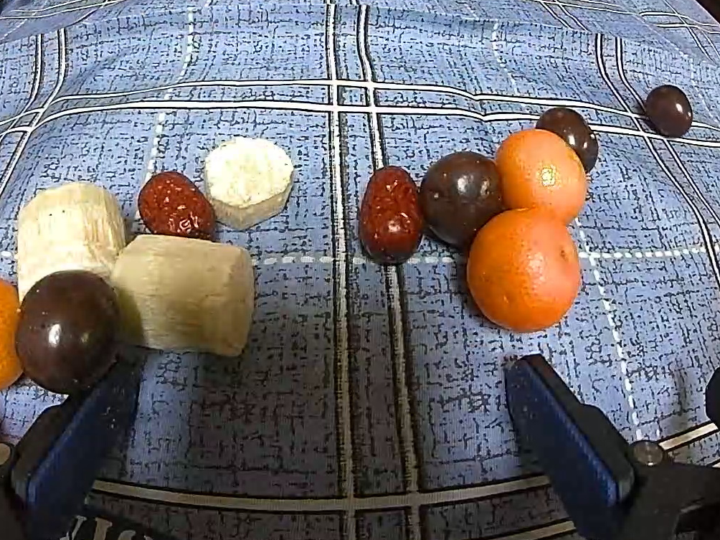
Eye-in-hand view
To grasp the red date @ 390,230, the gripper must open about 18 millimetres.
